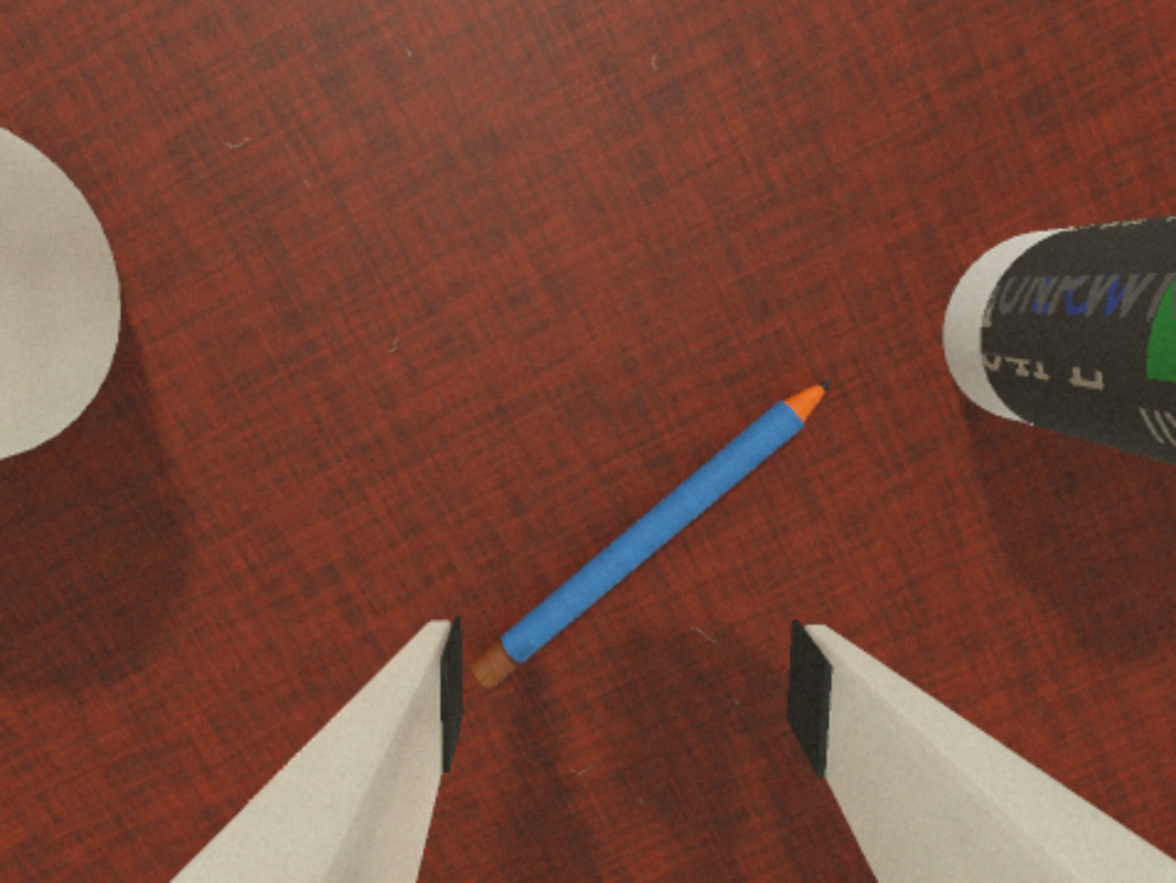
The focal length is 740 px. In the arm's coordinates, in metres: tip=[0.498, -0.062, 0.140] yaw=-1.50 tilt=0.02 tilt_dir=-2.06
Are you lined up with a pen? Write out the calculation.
Pen: at (645, 537)
Where the gripper would land: (596, 527)
Gap right in the image: about 0.011 m
Gap up in the image: about 0.000 m
Image right, in the arm's axes = (cos(yaw), sin(yaw)) = (cos(-1.50), sin(-1.50)) = (0.071, -0.997)
Image up, in the arm's axes = (-sin(yaw), cos(yaw)) = (0.997, 0.071)
Move = gap right * image right + gap up * image up = 0.011 * (0.071, -0.997) + 0.000 * (0.997, 0.071) = (0.001, -0.011) m
Target = tip + move = (0.498, -0.062) + (0.001, -0.011) = (0.499, -0.073) m
Distance to move = sqrt(0.001^2 + (-0.011)^2) = 0.011 m
Lined up (within 0.02 m)? 0.011 < 0.02, so yes
